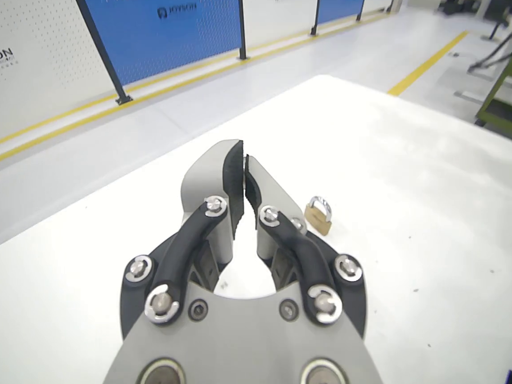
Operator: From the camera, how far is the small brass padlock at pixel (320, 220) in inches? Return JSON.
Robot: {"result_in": 12.2}
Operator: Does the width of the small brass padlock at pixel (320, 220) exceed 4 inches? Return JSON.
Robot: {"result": false}
